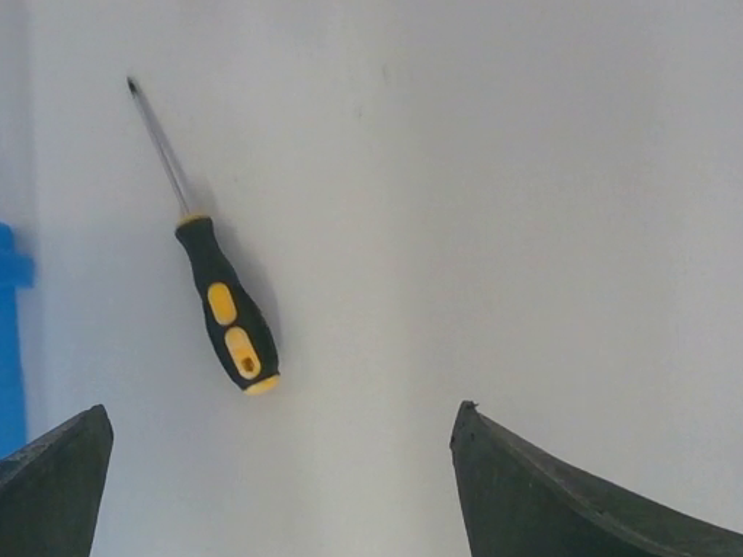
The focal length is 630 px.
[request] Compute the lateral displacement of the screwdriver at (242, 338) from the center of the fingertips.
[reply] 0.02 meters left
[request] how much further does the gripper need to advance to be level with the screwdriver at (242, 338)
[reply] 0.09 meters
